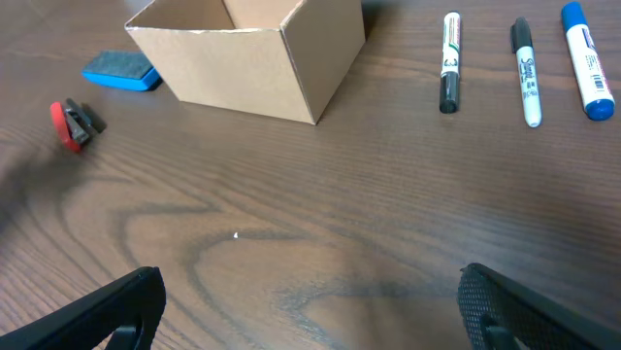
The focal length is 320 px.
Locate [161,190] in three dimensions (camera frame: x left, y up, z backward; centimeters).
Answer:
(14.1, -1.6, -30.2)

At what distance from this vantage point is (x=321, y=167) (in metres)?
0.27

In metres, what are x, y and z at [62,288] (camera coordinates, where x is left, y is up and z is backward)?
(0.208, -0.097, -0.265)

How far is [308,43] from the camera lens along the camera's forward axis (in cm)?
25.9

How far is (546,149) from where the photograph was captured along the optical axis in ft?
0.73

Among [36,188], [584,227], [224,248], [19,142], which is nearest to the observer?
[584,227]

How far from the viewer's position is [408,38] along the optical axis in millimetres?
340

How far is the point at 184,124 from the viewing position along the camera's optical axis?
35.4 cm

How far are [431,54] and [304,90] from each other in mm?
144

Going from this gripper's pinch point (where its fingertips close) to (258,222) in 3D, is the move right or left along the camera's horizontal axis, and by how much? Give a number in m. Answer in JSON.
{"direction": "left", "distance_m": 0.039}

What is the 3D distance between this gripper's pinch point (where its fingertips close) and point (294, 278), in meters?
0.13

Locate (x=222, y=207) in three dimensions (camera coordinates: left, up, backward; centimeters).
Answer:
(7.3, -2.9, -26.9)

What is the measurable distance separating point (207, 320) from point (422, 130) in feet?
0.72

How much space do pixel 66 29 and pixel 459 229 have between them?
84.4 centimetres

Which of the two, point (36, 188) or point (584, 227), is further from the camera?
point (36, 188)

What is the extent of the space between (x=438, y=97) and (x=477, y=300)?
0.753ft

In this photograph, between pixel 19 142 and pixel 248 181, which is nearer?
pixel 248 181

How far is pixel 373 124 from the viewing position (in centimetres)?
28.0

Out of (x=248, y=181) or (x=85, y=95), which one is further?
(x=85, y=95)

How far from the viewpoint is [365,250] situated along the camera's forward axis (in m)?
0.21

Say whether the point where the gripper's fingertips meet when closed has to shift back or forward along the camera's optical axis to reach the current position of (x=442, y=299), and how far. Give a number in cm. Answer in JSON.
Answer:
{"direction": "forward", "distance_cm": 9.0}

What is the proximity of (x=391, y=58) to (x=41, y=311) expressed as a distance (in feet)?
1.28

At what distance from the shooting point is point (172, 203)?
0.29m

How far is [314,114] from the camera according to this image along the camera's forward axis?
0.961 feet

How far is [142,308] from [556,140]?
0.27 meters

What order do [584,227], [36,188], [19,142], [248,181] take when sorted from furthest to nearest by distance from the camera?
[19,142] → [36,188] → [248,181] → [584,227]

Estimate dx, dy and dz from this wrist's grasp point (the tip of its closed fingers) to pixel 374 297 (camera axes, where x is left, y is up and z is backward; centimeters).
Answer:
(-4.2, -4.2, -10.0)
